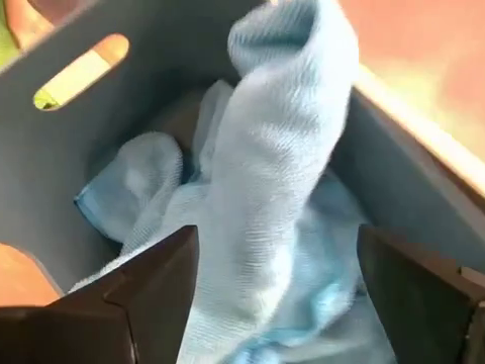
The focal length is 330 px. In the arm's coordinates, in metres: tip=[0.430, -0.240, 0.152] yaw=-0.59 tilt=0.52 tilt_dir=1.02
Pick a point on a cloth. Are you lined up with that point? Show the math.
Cloth: at (280, 182)
Where the gripper would land: (279, 236)
Offset right in the picture ≈ 0.000 m
Offset up in the picture ≈ 0.020 m
Picture right, in the arm's axes = (cos(yaw), sin(yaw)) = (cos(-0.59), sin(-0.59)) = (0.831, -0.556)
Picture up, in the arm's axes = (-sin(yaw), cos(yaw)) = (0.556, 0.831)
Move = offset right × picture right + offset up × picture up = 0.000 × (0.831, -0.556) + 0.020 × (0.556, 0.831) = (0.011, 0.017) m
Target = tip + move = (0.430, -0.240) + (0.011, 0.017) = (0.441, -0.223) m
Distance to move = √(0.011² + 0.017²) = 0.02025 m
Lined up (within 0.02 m)? 0.02025 ≥ 0.02, so no
